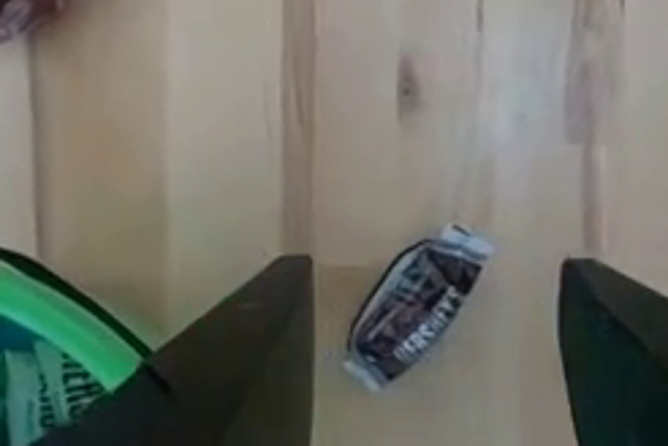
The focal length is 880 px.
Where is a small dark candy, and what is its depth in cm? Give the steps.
Position in the image: (416, 303)
Opposite edges: (362, 380), (464, 226)
Apparent size = sqrt((464 - 362)**2 + (380 - 226)**2) = 185 px
Real size ~ 6.8 cm
Distance = focal length * real size / apparent size = 880 * 6.8 / 185 = 32.3 cm
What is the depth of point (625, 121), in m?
0.338
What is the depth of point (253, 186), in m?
0.336
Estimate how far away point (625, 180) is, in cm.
33.8
